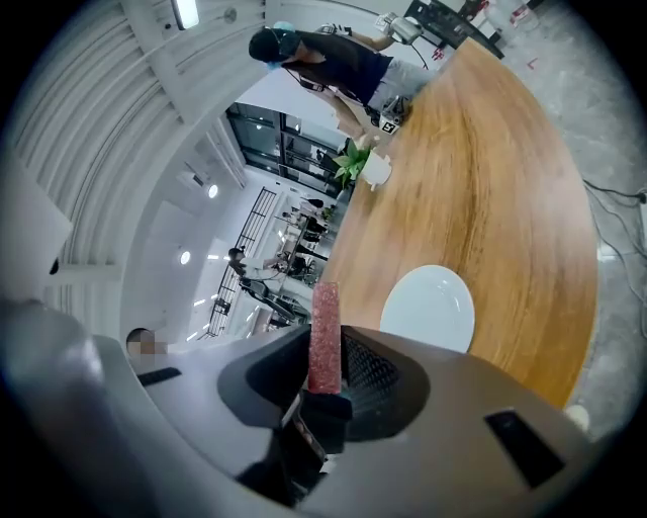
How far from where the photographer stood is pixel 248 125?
12.603 ft

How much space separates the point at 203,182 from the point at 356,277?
717.4cm

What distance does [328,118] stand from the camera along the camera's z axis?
2.699 m

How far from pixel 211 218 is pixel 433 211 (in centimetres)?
765.5

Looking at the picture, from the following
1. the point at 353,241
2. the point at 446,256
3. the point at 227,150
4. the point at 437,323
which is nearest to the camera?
the point at 437,323

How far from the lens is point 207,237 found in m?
5.754

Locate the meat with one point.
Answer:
(325,333)

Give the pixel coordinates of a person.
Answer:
(325, 57)

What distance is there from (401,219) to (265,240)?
270.04 inches

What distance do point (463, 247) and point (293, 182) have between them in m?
7.116

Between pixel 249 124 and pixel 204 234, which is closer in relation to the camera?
pixel 249 124

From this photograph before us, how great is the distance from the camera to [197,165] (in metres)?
4.038

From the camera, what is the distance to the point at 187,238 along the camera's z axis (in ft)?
16.834

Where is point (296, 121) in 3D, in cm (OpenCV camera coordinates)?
(-79.3, -362.9, 334.1)

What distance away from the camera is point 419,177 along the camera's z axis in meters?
0.317

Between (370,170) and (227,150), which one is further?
(227,150)

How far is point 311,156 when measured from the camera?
454.9cm

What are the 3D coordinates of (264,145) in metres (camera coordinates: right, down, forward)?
(-2.236, -4.006, 4.633)

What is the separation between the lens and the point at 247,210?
6.241 metres

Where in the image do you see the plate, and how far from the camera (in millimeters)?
(428, 310), 178 millimeters
